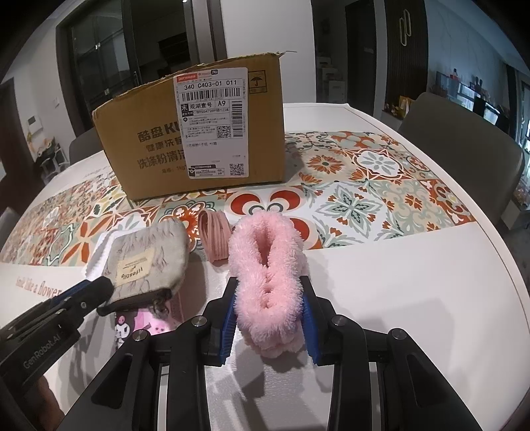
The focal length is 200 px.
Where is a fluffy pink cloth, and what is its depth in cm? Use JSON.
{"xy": [258, 301], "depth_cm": 9.0}
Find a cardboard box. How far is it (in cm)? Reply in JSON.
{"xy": [136, 126], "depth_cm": 17.3}
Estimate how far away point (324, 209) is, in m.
0.206
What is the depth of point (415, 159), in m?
0.282
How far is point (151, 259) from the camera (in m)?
0.131
